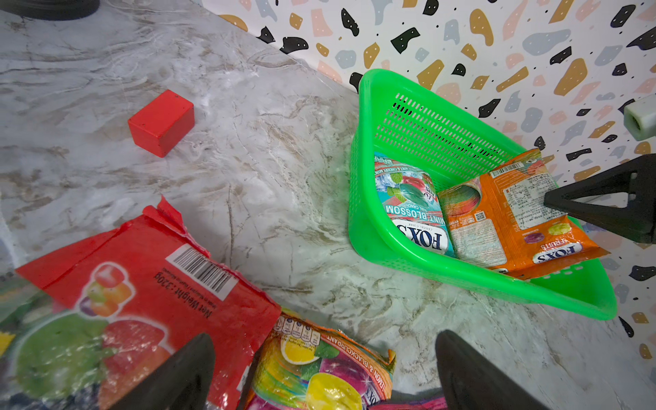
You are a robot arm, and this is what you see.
* **the red candy bag near (149, 301) z-depth:** 135 millimeters
* **which farther the orange-yellow candy bag near (319, 369) or the point at (545, 298):** The point at (545, 298)
* **distance the red candy bag near (149, 301) to the orange-yellow candy bag near (319, 369):** 126 millimeters
